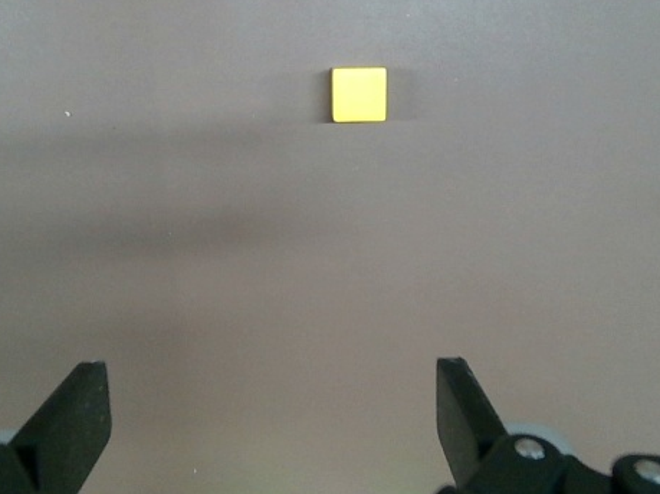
- the yellow block @ 358,88 fingertip range: 38.8 centimetres
